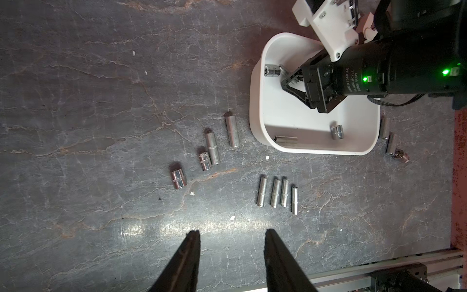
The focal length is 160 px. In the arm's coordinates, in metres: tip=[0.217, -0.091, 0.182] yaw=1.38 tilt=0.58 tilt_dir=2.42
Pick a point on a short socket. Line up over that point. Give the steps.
Short socket: pixel (179, 178)
Spot straight below the gripper: (196, 181)
Offset right in the image ≈ -0.027 m
Offset up in the image ≈ 0.009 m
Image right, in the arm's axes = (cos(yaw), sin(yaw)) = (cos(1.38), sin(1.38)) = (0.190, 0.982)
Image up, in the arm's axes = (-sin(yaw), cos(yaw)) = (-0.982, 0.190)
Move = offset right * image right + offset up * image up = -0.027 * (0.190, 0.982) + 0.009 * (-0.982, 0.190) = (-0.014, -0.025) m
Goal = tip + move = (0.217, -0.091) + (-0.014, -0.025) = (0.203, -0.116) m
Length of the move = sqrt((-0.014)^2 + (-0.025)^2) = 0.029 m
Lined up before moving (within 0.02 m)? 0.029 >= 0.02, so no
